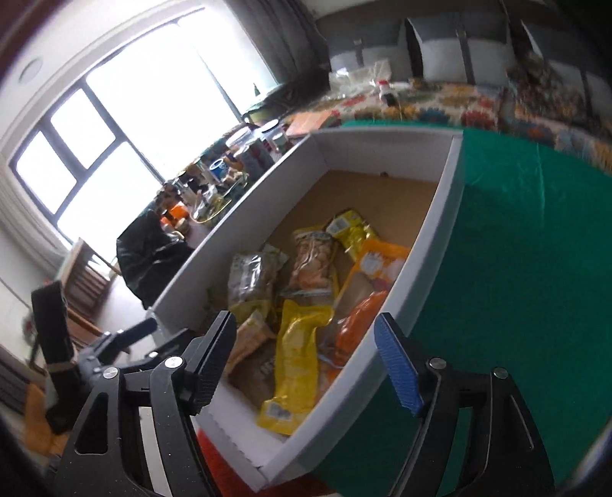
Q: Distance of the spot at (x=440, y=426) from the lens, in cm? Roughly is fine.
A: 4cm
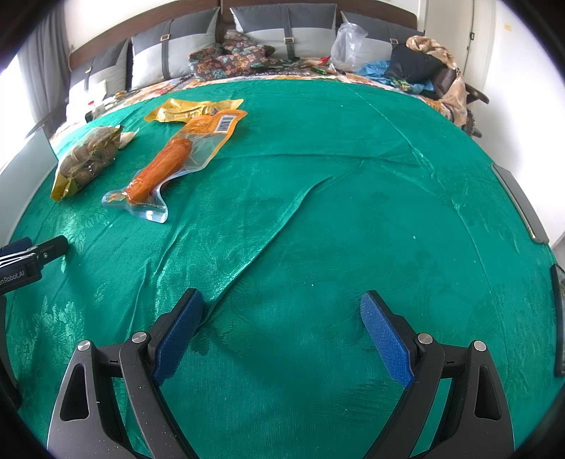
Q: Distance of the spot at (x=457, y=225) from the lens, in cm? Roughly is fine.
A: 15cm
